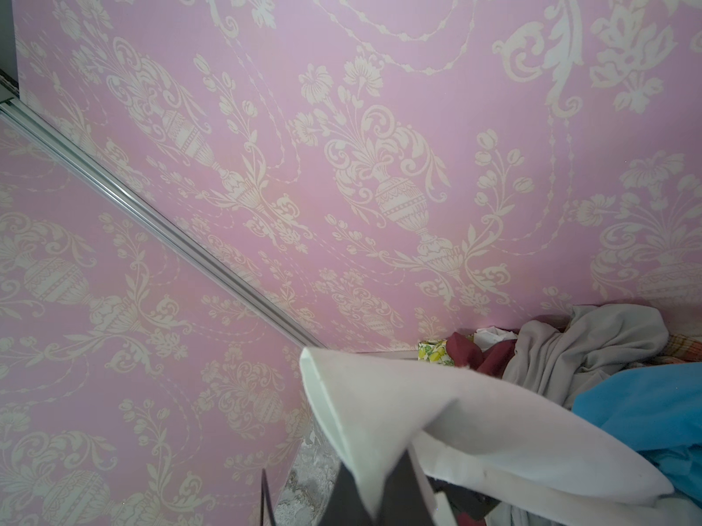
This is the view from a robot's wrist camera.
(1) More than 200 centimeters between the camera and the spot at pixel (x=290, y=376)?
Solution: no
